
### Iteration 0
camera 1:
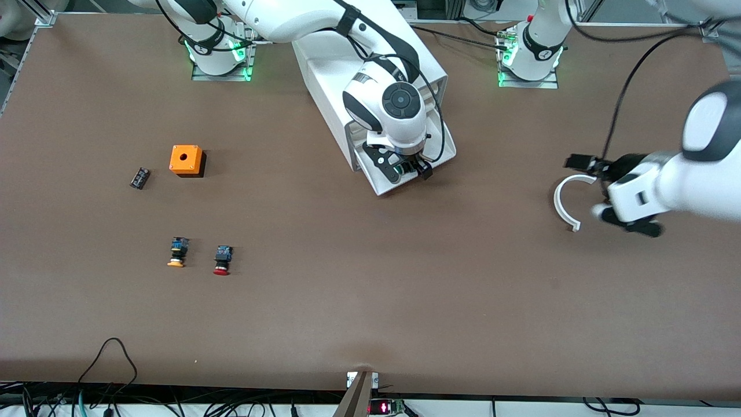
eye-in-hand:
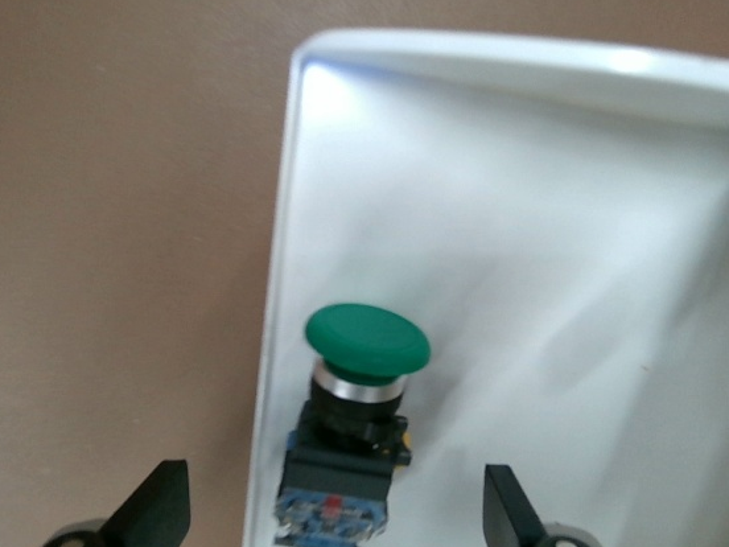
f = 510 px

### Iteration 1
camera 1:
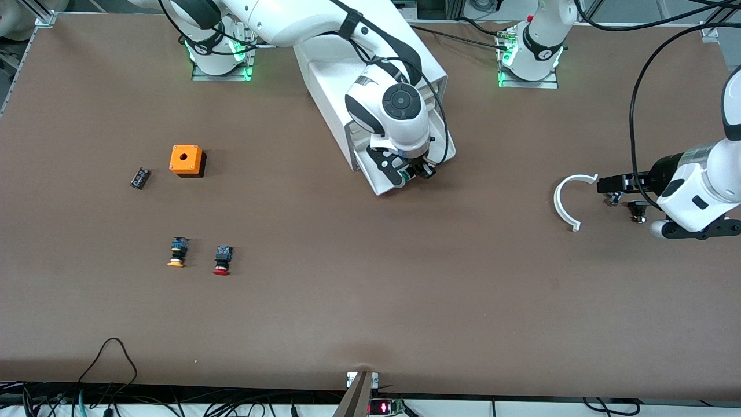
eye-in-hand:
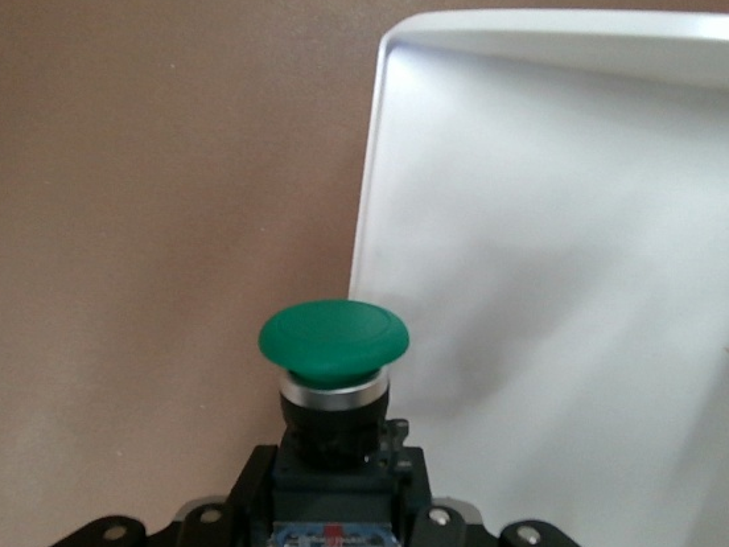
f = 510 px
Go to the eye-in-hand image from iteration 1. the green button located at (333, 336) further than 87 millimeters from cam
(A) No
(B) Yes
B
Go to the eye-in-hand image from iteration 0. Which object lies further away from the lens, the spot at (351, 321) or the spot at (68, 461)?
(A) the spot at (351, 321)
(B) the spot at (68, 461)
B
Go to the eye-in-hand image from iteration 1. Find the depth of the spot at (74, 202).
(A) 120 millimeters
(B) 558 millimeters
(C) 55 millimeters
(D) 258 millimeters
D
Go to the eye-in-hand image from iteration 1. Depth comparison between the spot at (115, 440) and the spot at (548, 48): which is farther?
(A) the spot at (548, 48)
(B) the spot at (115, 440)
B
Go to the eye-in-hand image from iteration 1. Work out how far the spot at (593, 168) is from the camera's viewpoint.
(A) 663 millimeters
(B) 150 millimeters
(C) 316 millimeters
B
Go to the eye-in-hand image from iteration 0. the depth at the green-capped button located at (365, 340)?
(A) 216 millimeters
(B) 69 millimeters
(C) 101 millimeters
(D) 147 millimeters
D
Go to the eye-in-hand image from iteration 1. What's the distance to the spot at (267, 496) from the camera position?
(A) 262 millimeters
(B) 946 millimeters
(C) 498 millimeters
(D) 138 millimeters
D
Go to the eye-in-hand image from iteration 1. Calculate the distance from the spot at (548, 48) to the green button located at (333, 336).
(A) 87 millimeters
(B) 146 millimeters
A
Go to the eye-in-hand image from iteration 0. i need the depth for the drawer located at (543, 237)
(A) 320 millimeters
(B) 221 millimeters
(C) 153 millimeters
C
